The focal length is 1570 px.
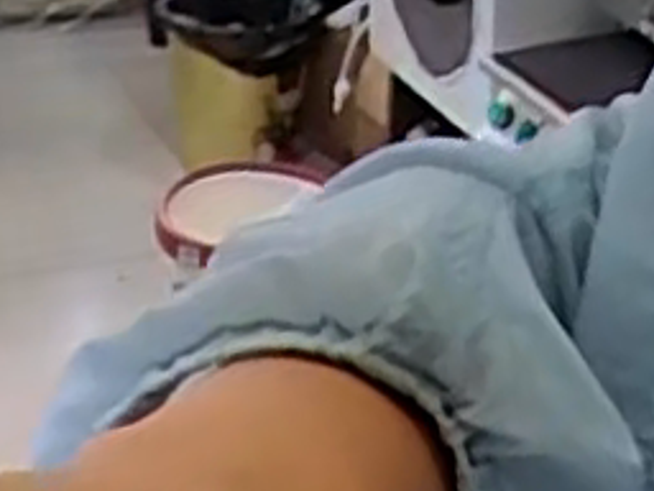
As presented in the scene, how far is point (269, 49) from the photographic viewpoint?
90.57 inches

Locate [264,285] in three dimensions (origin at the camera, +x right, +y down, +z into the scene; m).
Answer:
(-0.011, 0.007, 0.287)

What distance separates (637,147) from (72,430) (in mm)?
126

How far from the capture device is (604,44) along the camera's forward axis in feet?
5.21

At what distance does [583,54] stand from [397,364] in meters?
1.37

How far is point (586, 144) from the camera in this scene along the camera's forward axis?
0.36 metres

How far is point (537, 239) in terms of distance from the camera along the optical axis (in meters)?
0.34

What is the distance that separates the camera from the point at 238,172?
1860 millimetres

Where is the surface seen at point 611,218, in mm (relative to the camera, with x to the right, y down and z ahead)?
(58, -5, 317)

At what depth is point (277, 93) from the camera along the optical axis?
2.35 metres

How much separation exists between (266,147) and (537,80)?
2.867ft

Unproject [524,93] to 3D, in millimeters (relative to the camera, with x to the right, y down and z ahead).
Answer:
(206, -158, 1623)

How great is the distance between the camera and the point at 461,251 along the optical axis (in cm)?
32.1

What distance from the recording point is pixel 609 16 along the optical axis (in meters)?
1.60

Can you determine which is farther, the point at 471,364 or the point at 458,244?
the point at 458,244

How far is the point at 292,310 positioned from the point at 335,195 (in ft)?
0.28

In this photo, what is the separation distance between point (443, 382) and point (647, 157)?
0.07 m

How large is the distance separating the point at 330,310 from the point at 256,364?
1.6 cm

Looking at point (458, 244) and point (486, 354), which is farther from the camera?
point (458, 244)

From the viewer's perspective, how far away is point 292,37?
2.34 m
